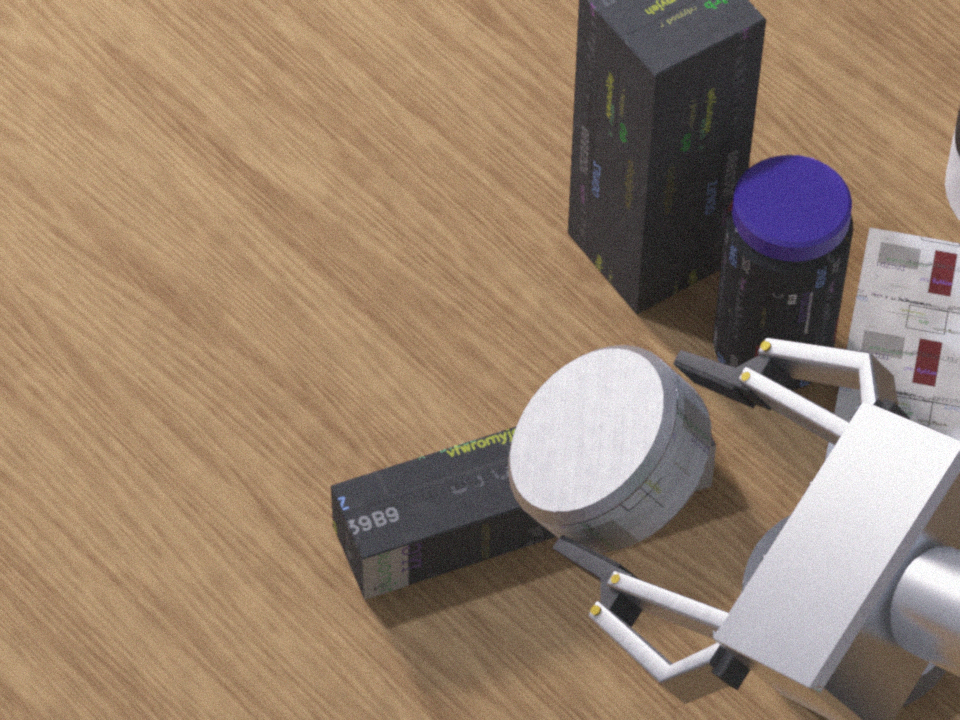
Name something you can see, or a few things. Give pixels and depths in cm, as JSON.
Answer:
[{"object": "jar", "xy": [783, 259], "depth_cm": 159.2}, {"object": "can", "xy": [610, 449], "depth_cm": 135.3}]

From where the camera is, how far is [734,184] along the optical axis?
65.90 inches

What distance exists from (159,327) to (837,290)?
35.3 cm

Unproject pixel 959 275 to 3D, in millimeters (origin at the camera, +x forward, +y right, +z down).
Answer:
(1719, 251, -44)

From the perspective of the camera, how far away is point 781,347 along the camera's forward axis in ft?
4.38

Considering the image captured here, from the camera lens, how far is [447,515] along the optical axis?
5.235 ft

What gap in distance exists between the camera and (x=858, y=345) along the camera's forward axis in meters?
1.69

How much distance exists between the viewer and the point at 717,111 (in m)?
1.61

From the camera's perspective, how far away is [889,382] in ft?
4.29

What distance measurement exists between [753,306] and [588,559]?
1.044 feet

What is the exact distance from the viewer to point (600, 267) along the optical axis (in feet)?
5.66

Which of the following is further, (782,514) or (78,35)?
(78,35)

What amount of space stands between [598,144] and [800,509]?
42.8 centimetres

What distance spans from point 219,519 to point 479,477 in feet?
0.44

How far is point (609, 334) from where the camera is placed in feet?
5.60

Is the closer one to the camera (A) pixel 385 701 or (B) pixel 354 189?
(A) pixel 385 701

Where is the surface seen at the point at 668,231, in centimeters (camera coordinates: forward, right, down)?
(166.9, 9.6, -6.5)

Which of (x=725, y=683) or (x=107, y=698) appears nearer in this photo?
(x=725, y=683)
